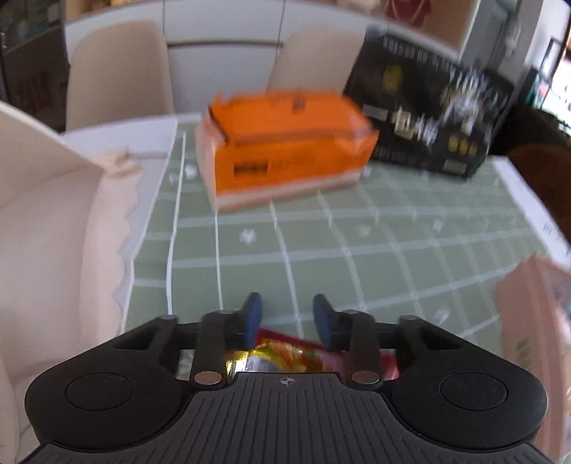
1. depth of the orange box at [289, 146]
Measure in cm. Say it as you would aloud.
Twenty centimetres.
2. Say the depth of the spot at [511, 220]. Measure in cm. Say it as you would aloud.
Thirty centimetres.
3. How far does the spot at [73, 206] lie from the point of view of this shot in cm? Say it as you would aloud.
Twenty centimetres.
4. distance camera the spot at [352, 163]
Measure in cm. Say it as you would aloud.
Twenty-four centimetres.
5. How much distance separates the camera from the spot at [240, 70] in cm? Say it as you would aloud.
Eighty-three centimetres.
6. Estimate the distance between the camera and the spot at [165, 348]. Measure in cm. Say it as you would aloud.
Seven centimetres.
7. Quick check: how far is the spot at [352, 163] from the spot at [240, 70] in cm? Say it as you would aloud.
Eighty-two centimetres.
